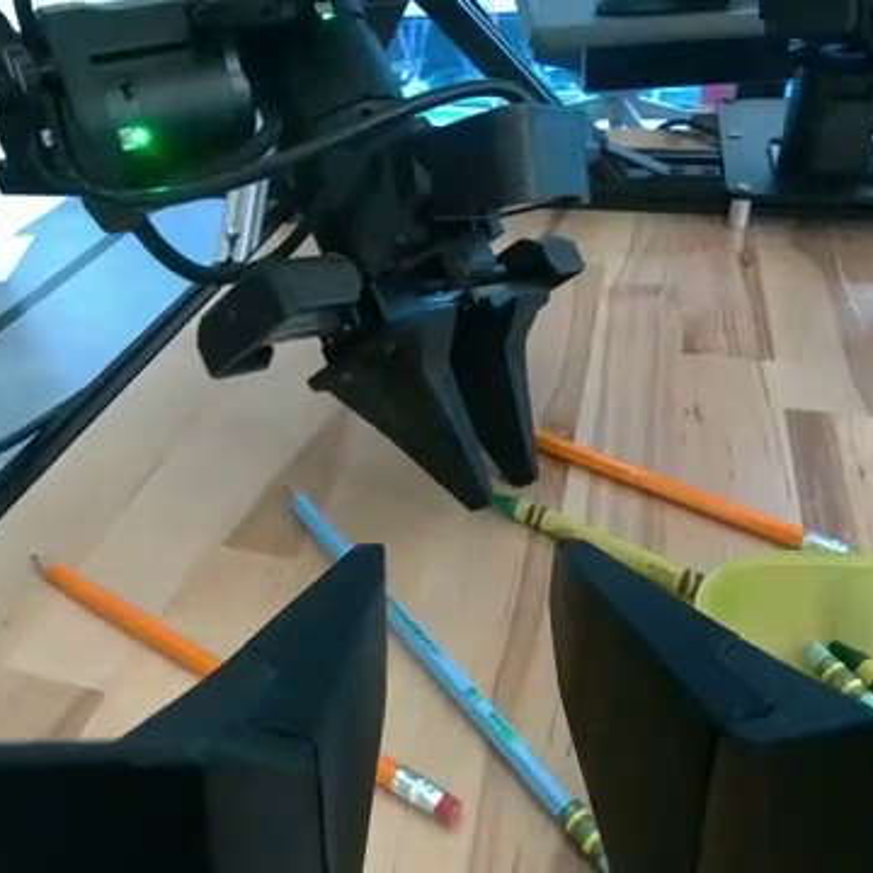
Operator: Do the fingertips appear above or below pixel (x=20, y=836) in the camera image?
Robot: above
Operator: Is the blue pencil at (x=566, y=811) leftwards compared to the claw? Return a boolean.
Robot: false
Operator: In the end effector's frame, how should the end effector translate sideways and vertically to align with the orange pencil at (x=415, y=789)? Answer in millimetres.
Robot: 3 millimetres to the left, 111 millimetres down
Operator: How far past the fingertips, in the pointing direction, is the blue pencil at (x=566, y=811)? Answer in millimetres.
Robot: 68 millimetres
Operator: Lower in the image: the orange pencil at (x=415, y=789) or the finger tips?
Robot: the orange pencil at (x=415, y=789)
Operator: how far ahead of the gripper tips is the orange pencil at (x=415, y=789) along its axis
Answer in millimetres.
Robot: 76 millimetres
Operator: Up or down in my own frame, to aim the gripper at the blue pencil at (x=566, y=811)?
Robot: down
